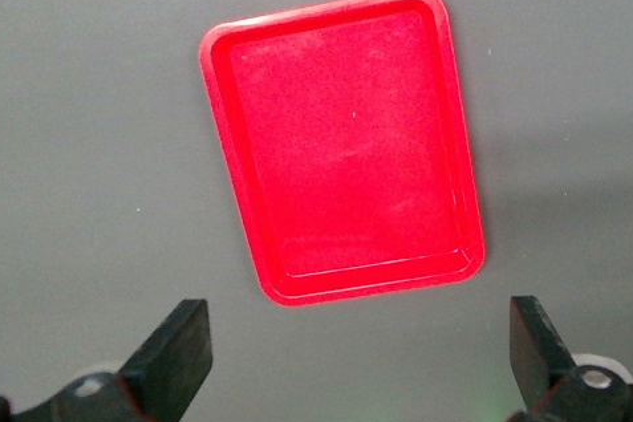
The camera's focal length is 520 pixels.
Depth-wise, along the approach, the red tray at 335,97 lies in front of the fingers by 42 centimeters.
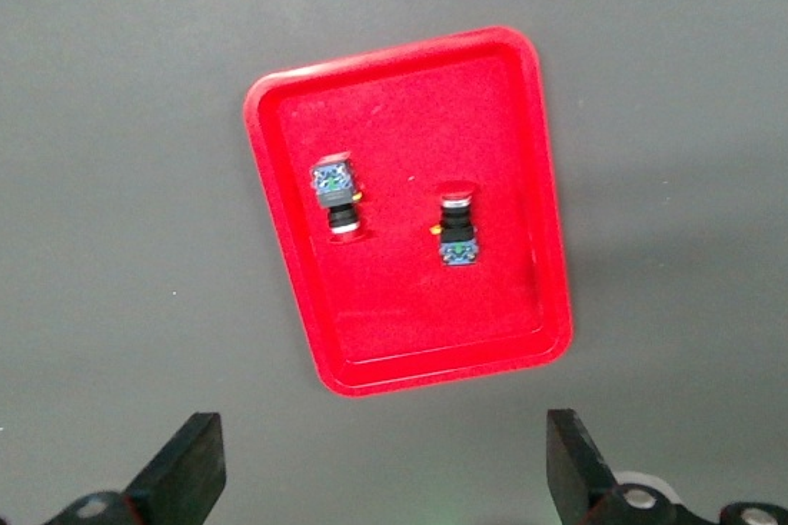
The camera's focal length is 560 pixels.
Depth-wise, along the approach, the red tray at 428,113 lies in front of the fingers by 37 centimeters.
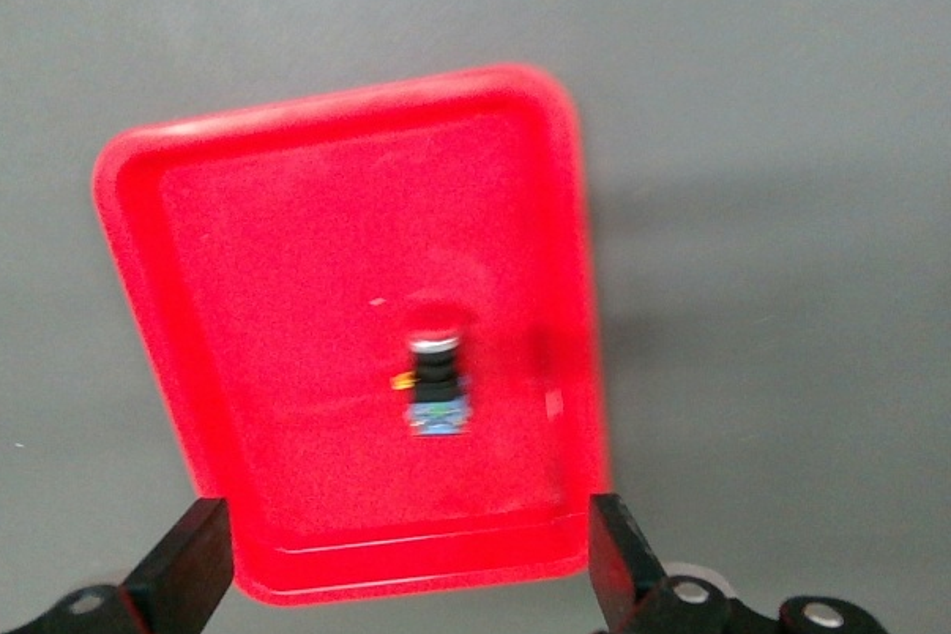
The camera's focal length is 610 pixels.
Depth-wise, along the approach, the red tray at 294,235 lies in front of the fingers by 21 centimeters.
